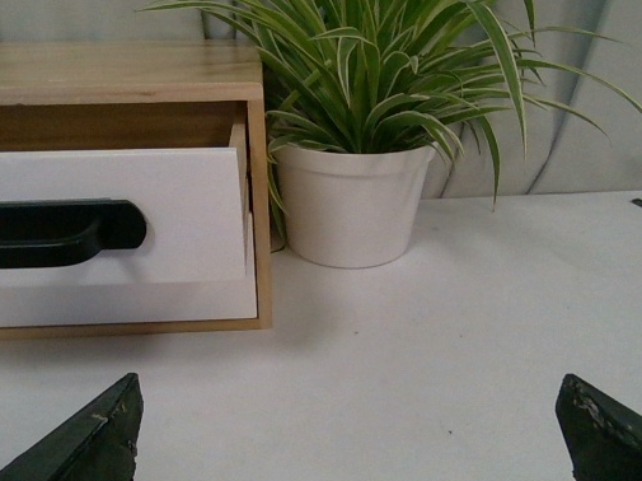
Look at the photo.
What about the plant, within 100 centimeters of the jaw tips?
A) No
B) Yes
B) Yes
